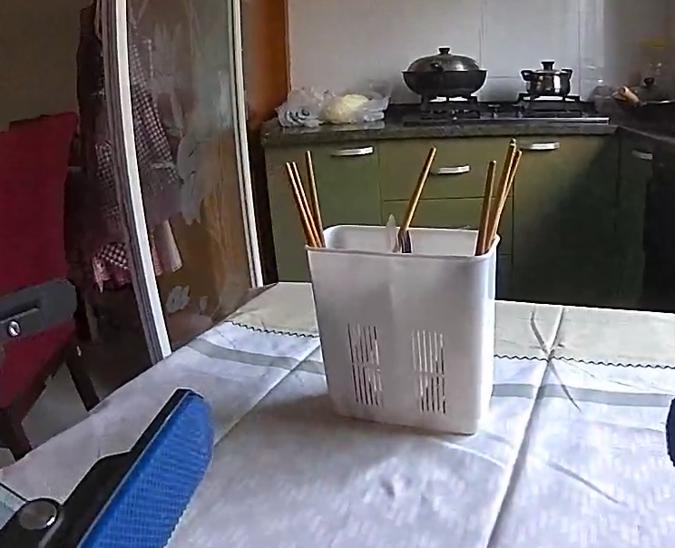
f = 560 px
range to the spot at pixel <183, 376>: 1.9 feet
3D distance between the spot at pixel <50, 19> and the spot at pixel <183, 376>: 8.8 feet
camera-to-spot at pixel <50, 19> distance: 7.9 feet
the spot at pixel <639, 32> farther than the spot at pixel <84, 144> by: 2.6 feet
